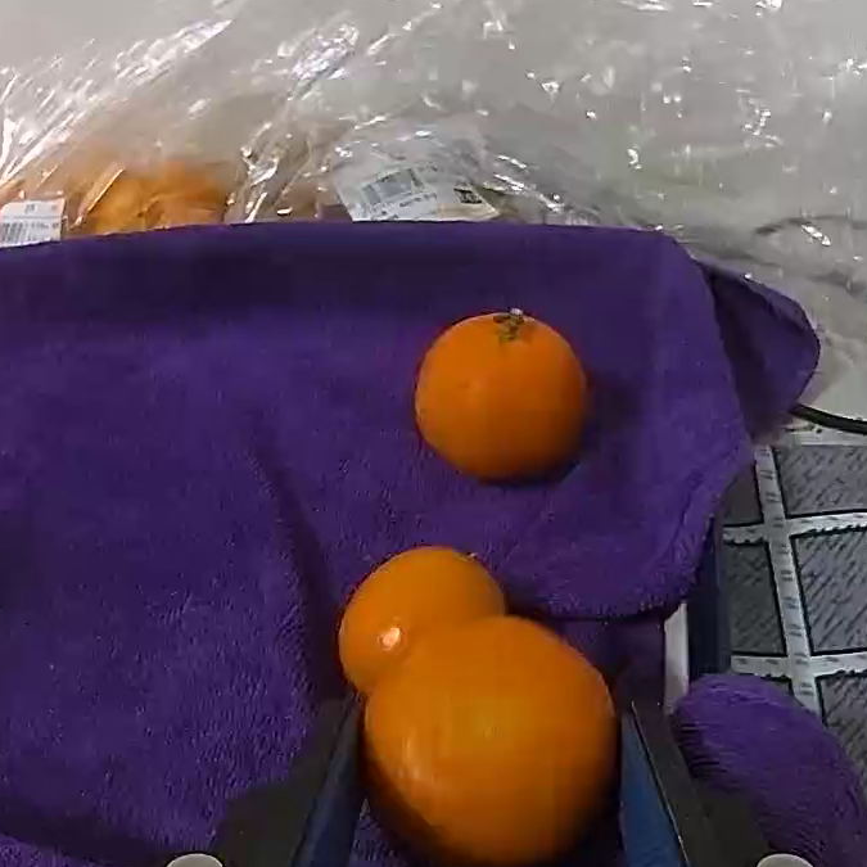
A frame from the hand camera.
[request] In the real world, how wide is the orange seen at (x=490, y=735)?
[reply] 3.5 cm
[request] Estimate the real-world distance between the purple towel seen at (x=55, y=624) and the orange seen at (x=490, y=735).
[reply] 12.8 cm
